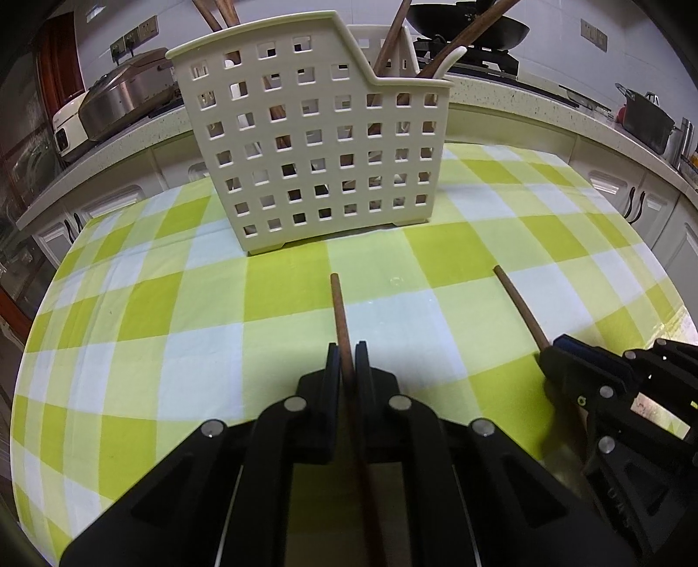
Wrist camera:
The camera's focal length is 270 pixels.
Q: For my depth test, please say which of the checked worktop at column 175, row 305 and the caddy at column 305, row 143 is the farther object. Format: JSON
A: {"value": "checked worktop"}
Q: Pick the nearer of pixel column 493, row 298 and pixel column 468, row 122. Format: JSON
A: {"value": "pixel column 493, row 298"}
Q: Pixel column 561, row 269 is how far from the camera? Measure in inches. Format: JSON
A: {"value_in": 6.3}
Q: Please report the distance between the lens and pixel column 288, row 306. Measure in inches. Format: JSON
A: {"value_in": 6.1}
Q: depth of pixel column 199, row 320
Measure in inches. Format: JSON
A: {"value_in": 6.0}
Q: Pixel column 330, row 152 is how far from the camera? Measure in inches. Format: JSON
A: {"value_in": 5.4}
